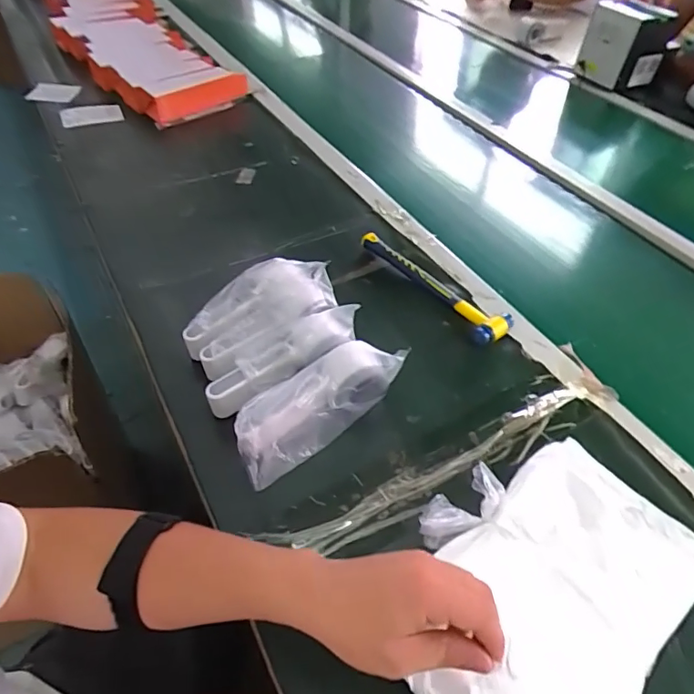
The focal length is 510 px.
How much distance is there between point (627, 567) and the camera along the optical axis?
1.284ft

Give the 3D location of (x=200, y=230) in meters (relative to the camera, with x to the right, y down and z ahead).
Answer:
(-0.232, -0.184, 0.801)

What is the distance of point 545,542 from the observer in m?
0.402

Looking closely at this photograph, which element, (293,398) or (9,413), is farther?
(9,413)

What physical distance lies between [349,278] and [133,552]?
45.3 centimetres

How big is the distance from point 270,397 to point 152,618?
0.696ft

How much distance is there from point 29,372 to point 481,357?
0.725 meters

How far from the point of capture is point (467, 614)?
300 mm

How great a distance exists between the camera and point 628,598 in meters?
0.383

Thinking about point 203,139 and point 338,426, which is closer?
point 338,426

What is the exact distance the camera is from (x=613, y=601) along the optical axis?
38.2 centimetres

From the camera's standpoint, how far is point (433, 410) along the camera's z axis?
0.554 metres

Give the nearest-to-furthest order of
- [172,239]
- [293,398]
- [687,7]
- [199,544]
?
[199,544]
[293,398]
[172,239]
[687,7]

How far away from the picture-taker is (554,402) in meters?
0.560

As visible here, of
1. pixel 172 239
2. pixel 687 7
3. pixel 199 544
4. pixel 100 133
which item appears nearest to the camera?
pixel 199 544

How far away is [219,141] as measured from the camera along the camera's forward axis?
977 mm

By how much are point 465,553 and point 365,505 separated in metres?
0.109

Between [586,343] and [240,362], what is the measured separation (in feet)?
2.839

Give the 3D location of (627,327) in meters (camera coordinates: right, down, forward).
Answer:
(0.583, -0.041, 1.051)

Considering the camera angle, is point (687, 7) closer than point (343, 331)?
No

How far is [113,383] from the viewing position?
5.579 ft

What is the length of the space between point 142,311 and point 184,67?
24.00 inches

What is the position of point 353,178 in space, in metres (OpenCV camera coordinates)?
(0.012, -0.289, 0.864)
